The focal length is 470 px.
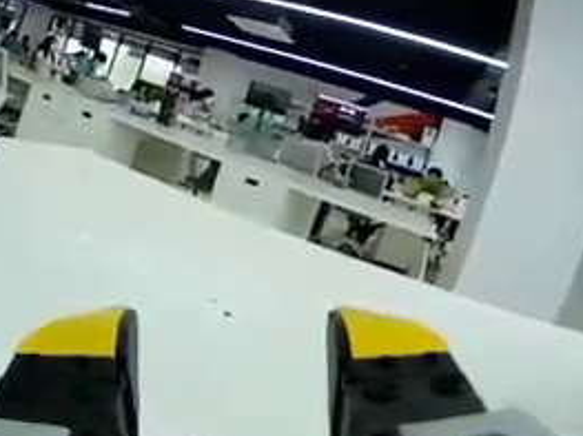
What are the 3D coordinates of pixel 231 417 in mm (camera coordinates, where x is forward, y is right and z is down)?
(340, -41, 156)

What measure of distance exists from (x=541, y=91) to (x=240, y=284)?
7.126 ft

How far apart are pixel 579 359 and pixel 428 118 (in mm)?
3814

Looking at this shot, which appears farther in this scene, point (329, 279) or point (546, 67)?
point (546, 67)

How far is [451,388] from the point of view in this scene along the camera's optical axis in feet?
0.264

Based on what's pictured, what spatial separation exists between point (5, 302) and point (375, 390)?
0.368 m

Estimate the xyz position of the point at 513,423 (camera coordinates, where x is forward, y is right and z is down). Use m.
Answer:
(0.065, 0.036, 0.035)

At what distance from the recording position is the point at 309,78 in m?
4.258

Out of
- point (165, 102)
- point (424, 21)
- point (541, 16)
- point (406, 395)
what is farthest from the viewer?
point (424, 21)

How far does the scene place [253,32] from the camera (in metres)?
4.111

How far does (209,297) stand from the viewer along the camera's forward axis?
55.9 cm

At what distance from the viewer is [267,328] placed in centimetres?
53.4

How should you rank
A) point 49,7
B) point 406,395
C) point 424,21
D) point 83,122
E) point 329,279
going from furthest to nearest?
point 49,7 > point 424,21 > point 83,122 > point 329,279 > point 406,395

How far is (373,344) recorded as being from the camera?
0.096 m

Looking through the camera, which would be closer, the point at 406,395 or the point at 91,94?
the point at 406,395

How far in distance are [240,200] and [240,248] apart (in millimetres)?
1633

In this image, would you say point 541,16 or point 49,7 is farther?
point 49,7

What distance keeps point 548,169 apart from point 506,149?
0.855 ft

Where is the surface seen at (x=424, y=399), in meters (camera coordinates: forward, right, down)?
(0.078, 0.024, 0.033)

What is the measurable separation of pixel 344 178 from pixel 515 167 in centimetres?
212.5

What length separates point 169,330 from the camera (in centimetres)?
43.7

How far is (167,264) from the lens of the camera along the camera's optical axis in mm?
614

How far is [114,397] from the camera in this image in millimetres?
75
